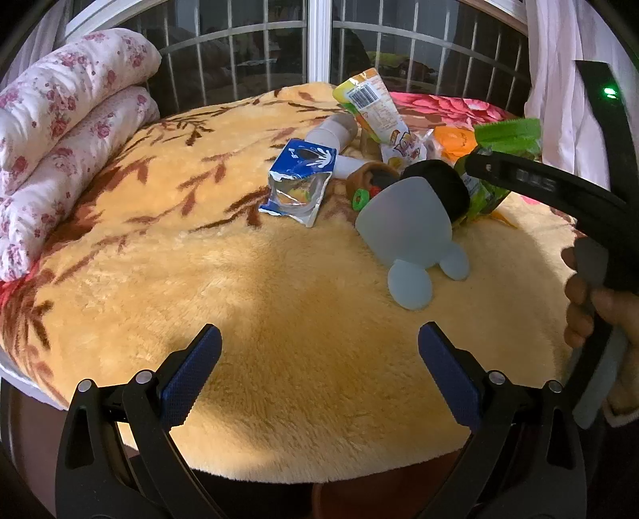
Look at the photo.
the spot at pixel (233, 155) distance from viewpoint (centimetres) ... 29.6
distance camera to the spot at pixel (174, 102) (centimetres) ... 59.8
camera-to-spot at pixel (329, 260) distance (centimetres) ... 17.6
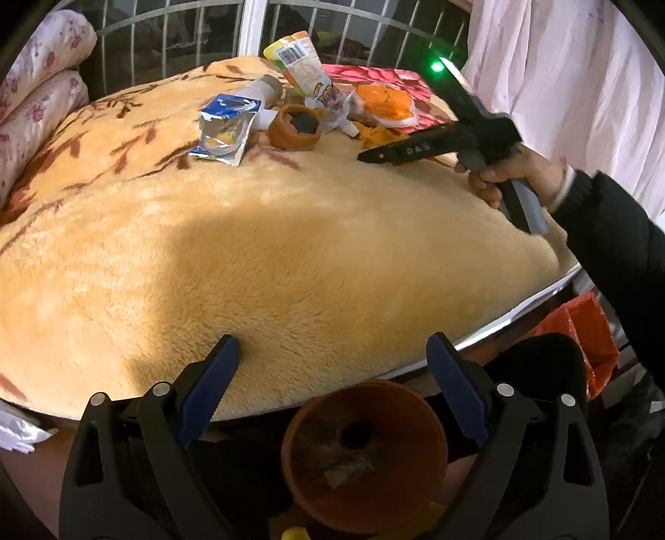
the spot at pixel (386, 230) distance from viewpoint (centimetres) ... 15.9
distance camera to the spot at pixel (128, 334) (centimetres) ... 9.2
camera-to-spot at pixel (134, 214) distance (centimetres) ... 13.0
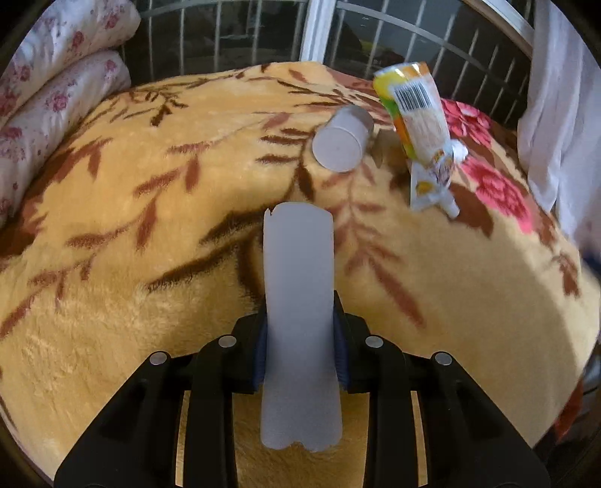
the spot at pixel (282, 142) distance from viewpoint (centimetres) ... 22.1
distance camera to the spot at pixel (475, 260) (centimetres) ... 18.1
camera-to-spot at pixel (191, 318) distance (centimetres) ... 10.6
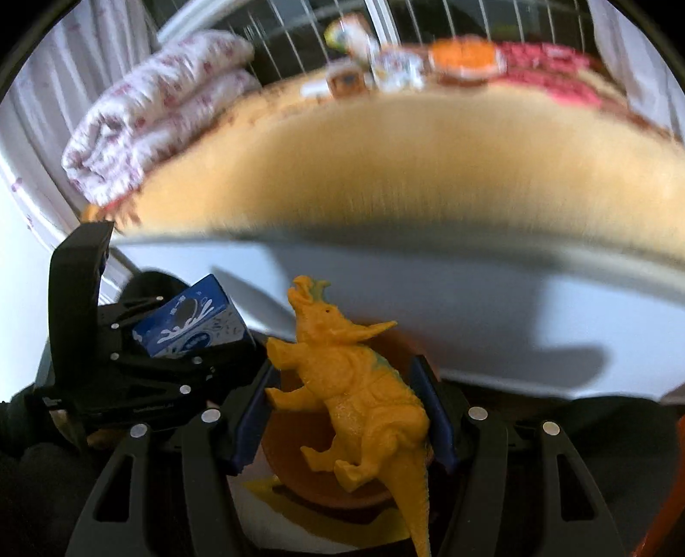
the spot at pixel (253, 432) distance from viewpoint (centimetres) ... 7.7
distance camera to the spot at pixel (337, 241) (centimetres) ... 19.6
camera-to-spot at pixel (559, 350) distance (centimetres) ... 24.0
